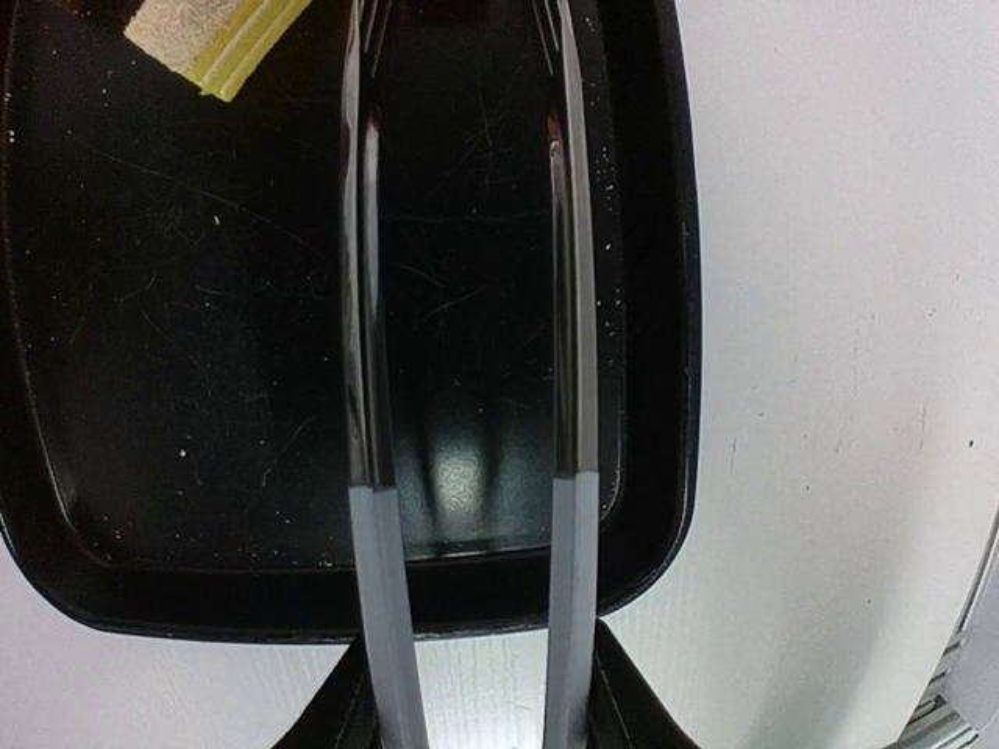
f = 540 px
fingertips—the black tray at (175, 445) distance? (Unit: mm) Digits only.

125

